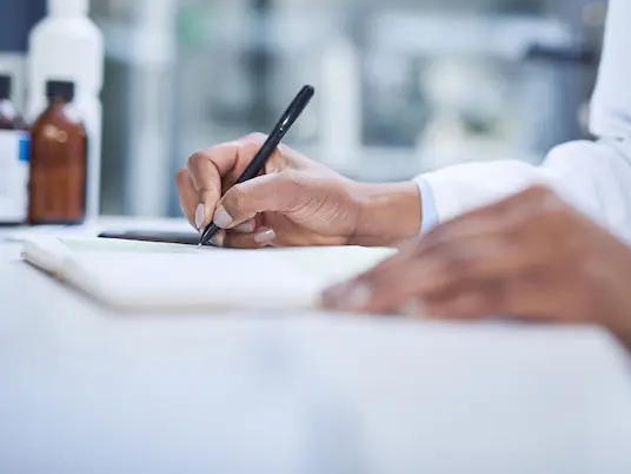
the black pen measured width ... 1 centimeter
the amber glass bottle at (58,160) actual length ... 14 centimeters
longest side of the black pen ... 15 centimeters
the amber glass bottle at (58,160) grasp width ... 5 centimeters
